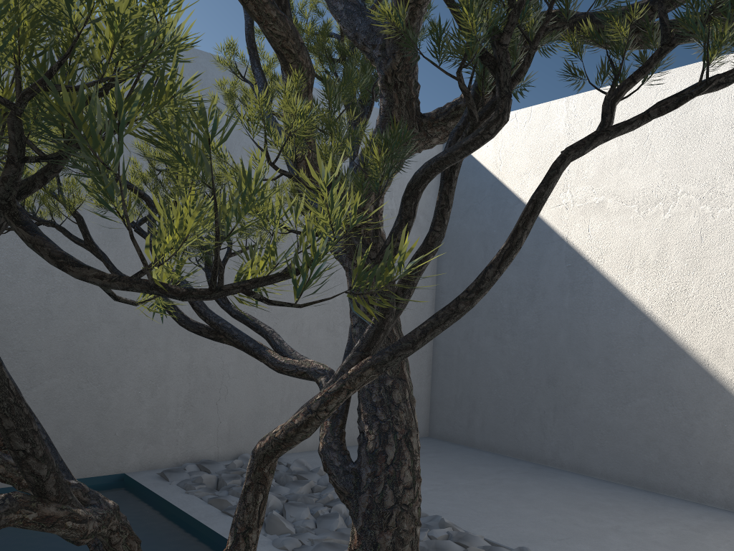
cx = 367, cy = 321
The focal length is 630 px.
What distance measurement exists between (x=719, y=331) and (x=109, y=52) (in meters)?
4.22

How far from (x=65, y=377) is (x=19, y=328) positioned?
0.38m

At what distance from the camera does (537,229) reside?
16.0 feet

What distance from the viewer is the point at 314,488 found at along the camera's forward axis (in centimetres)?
378

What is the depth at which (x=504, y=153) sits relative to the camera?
5148 millimetres

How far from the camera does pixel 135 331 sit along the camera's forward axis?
398 cm

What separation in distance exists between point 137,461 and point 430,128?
339 cm

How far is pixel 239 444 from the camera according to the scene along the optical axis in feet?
14.7

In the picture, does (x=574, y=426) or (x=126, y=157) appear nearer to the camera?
(x=126, y=157)

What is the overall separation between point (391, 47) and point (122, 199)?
1071 mm

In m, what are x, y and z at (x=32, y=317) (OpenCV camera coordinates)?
(-1.90, -0.02, 3.60)

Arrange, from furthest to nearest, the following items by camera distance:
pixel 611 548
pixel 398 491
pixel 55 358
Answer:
pixel 55 358 → pixel 611 548 → pixel 398 491

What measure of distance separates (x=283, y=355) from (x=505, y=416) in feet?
12.2

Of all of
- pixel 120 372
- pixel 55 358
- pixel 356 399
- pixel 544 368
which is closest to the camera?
pixel 55 358

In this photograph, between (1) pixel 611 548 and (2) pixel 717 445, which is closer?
(1) pixel 611 548

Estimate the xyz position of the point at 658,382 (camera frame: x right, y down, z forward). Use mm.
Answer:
(1898, 394, 4130)

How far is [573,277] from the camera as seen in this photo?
4.62 m

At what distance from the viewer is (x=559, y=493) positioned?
3.99 meters

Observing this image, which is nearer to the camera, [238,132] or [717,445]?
[717,445]

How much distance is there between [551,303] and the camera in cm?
476

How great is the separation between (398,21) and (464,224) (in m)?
4.80

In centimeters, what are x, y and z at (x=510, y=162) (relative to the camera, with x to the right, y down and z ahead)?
(115, -128, 510)

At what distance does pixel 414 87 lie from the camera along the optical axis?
4.23 ft
